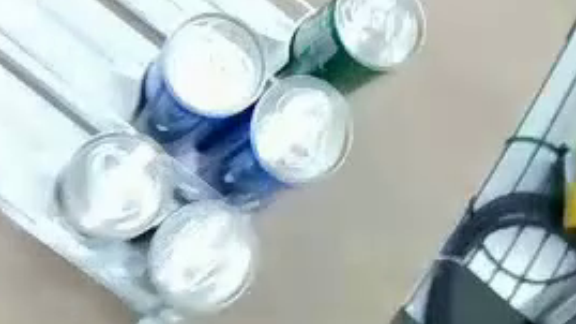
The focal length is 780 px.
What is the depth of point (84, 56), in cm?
48.5
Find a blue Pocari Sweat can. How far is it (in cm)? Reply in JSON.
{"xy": [206, 76], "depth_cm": 36.3}
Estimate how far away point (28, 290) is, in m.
0.471
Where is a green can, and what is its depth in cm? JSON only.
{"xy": [367, 28], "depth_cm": 38.5}
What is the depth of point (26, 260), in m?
0.472
